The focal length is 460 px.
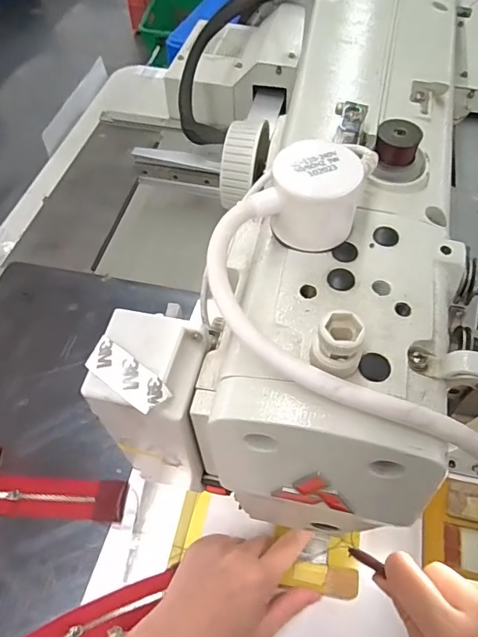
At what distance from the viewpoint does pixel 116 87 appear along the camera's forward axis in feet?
3.420

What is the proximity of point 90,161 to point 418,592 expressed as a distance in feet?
2.310

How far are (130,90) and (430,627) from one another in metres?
1.117

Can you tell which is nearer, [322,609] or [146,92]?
[322,609]

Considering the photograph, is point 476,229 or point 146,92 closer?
point 476,229

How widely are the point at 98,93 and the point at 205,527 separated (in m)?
0.948

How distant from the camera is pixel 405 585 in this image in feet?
0.791

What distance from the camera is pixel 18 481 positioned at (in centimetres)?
41.9

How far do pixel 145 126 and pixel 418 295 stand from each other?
0.674 meters

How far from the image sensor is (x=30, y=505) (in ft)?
1.323

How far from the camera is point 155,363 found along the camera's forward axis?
0.197 metres

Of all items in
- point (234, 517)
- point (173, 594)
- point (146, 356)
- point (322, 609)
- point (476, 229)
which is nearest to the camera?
point (146, 356)

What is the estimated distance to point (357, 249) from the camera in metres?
0.216

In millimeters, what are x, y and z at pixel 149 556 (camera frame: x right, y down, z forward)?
(-73, 196, 376)

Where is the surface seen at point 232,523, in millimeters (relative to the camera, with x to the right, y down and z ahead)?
(-5, 175, 389)

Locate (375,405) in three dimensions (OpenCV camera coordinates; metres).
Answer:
(0.049, 0.031, 0.164)

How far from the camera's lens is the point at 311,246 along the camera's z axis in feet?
0.710

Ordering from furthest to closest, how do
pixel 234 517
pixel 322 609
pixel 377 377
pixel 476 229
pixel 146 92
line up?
pixel 146 92 → pixel 476 229 → pixel 234 517 → pixel 322 609 → pixel 377 377

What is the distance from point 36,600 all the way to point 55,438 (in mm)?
140

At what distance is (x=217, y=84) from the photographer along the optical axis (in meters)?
0.700

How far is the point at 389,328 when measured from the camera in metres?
0.191

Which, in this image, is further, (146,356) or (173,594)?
(173,594)

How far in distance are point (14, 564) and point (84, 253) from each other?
376mm
